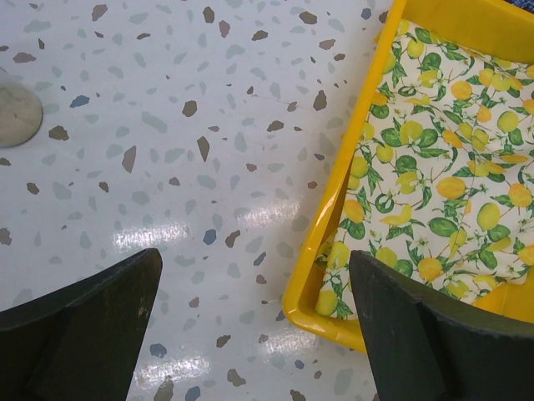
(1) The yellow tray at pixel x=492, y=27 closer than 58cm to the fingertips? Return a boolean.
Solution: true
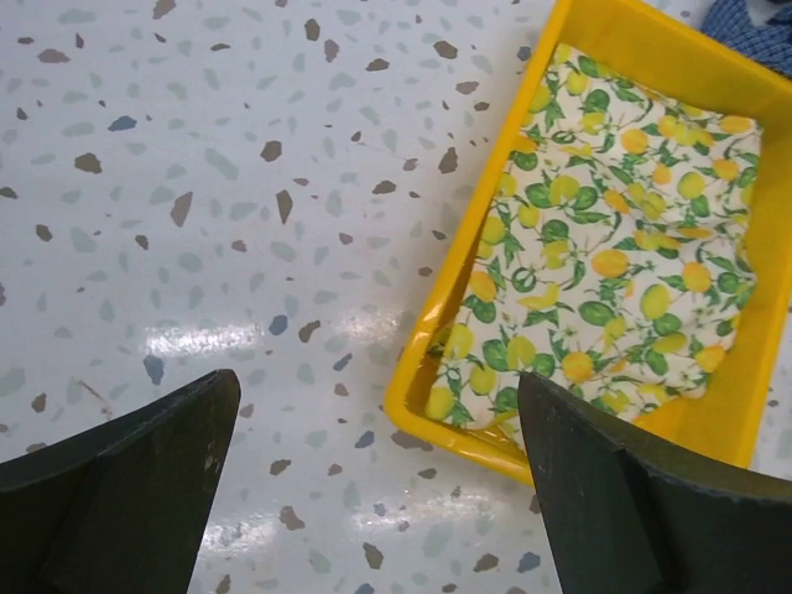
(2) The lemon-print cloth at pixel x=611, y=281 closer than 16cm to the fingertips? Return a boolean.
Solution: false
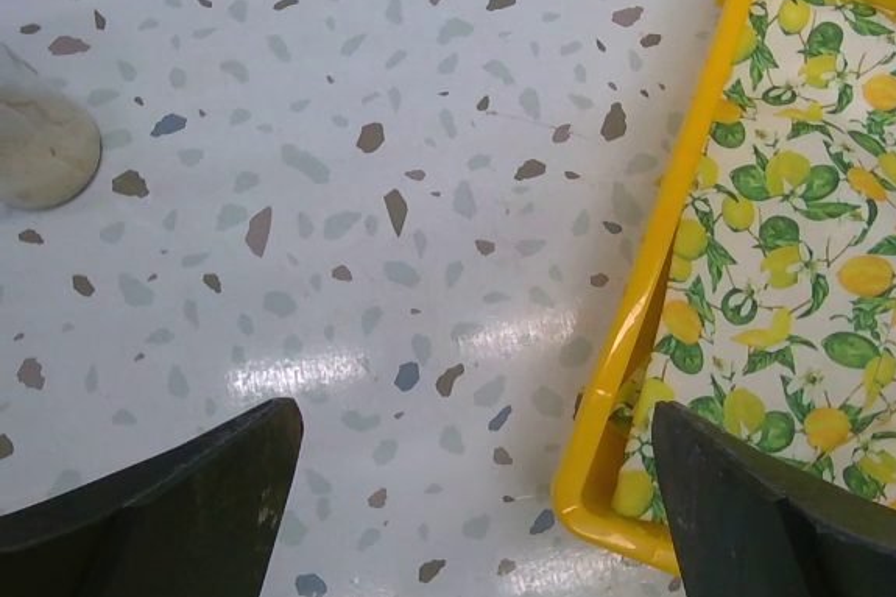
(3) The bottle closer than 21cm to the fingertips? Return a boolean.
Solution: false
